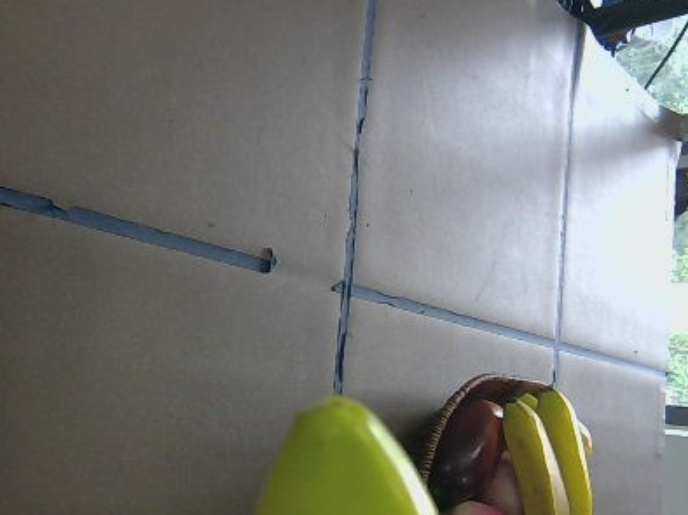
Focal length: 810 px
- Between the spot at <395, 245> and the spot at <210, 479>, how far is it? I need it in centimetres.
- 27.6cm
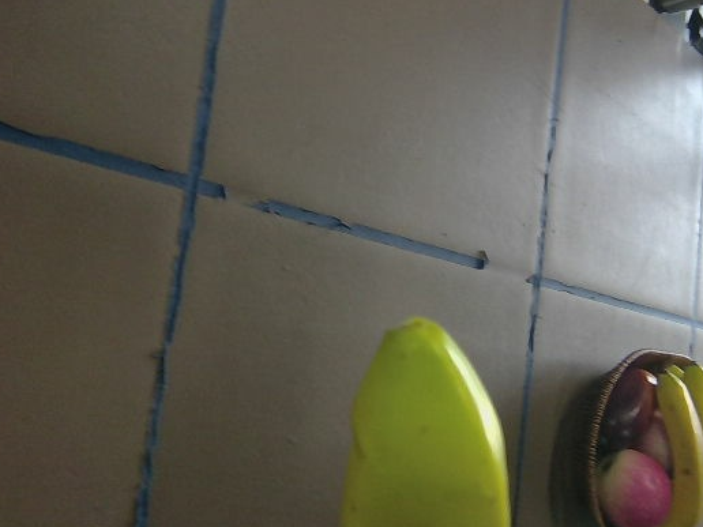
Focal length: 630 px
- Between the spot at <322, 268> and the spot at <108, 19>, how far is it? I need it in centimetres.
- 20.9cm
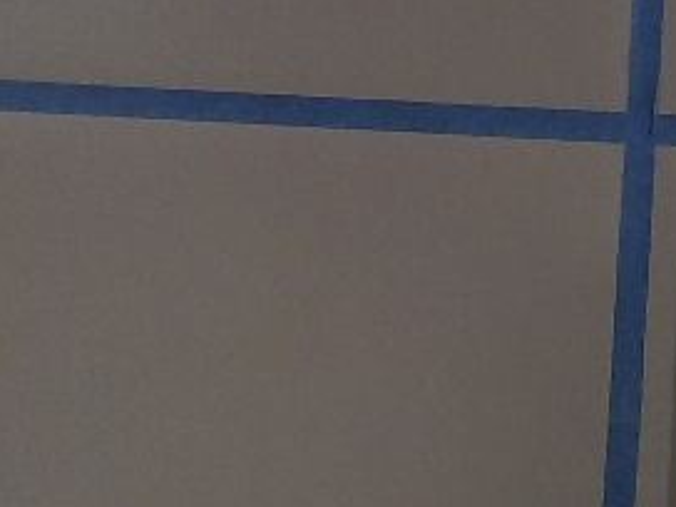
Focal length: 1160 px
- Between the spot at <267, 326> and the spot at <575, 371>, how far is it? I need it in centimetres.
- 9.9cm
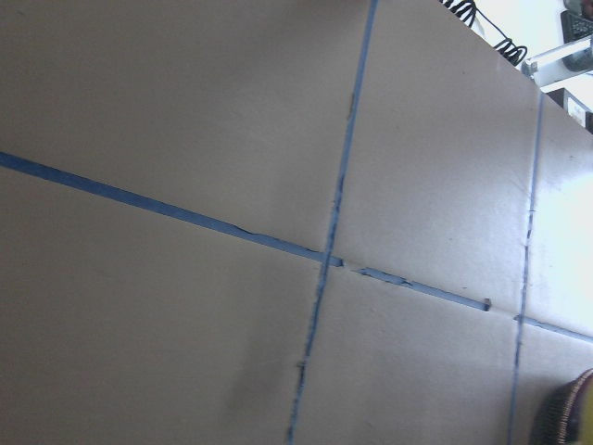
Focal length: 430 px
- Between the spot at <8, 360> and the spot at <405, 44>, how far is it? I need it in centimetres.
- 53.8cm
